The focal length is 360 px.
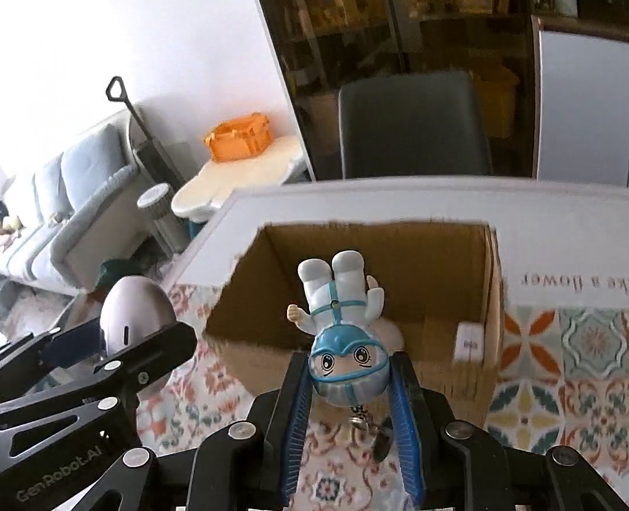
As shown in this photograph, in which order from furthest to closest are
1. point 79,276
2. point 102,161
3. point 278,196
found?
1. point 102,161
2. point 79,276
3. point 278,196

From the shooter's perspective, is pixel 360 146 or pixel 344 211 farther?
pixel 360 146

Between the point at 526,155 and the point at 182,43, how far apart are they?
1.675m

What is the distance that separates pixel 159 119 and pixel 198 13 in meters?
0.718

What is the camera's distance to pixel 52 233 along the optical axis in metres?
2.171

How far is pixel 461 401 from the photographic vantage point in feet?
0.737

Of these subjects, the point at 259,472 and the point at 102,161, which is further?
the point at 102,161

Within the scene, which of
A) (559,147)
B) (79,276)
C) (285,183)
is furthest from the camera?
(79,276)

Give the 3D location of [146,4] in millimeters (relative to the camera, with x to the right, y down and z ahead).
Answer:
(-921, -1326, 1386)

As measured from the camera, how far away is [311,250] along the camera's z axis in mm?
378

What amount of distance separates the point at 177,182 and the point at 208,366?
172.1 centimetres

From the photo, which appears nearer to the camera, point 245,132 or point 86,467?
point 86,467

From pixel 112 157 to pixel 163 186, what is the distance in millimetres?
674

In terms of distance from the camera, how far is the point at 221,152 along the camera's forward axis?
1.629 m

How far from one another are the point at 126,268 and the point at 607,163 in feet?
4.279

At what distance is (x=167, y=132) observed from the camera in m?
1.941

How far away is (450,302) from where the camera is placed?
36.1 centimetres

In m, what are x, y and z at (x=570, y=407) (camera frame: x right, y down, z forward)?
(0.256, 0.153, 0.267)

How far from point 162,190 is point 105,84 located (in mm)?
1047

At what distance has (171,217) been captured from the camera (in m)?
1.621

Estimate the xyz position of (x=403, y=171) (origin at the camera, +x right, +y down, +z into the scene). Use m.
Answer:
(0.235, -0.227, 0.917)

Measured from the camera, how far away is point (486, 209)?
52.8 centimetres

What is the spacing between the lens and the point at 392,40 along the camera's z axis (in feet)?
3.250
